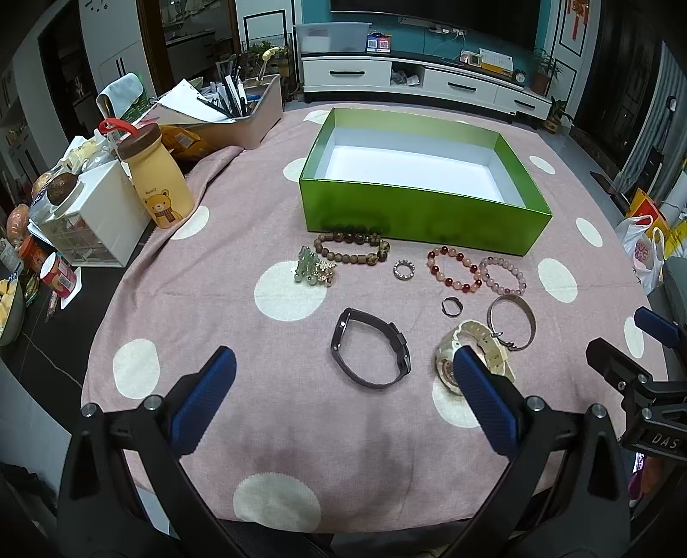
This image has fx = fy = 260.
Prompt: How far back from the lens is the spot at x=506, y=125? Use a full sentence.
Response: The spot at x=506, y=125 has a depth from the camera of 0.518 m.

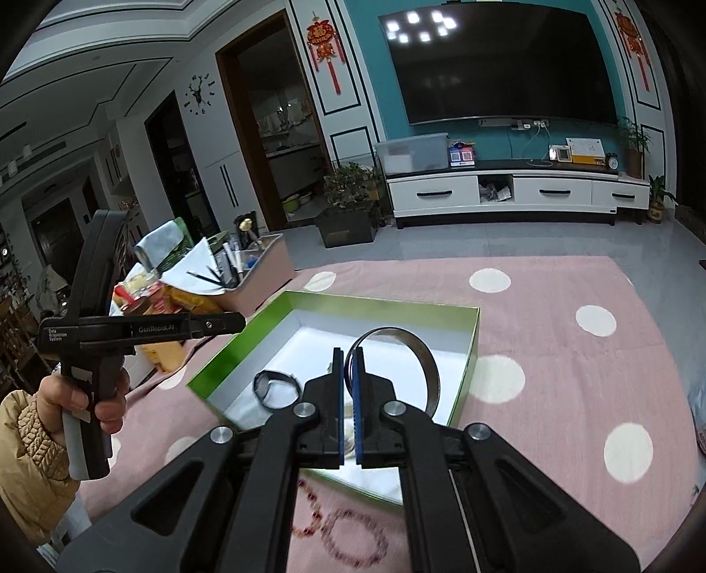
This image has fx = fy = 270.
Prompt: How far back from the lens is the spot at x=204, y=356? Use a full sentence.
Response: The spot at x=204, y=356 has a depth from the camera of 0.426 m.

